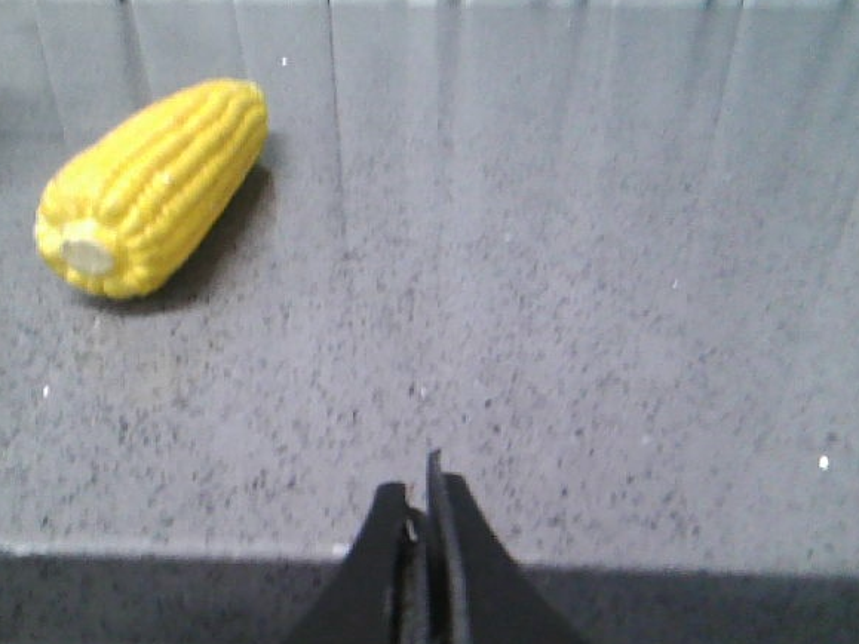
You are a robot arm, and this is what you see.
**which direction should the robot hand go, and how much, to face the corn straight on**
left by 98mm / up by 25mm

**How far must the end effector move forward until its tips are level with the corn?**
151mm

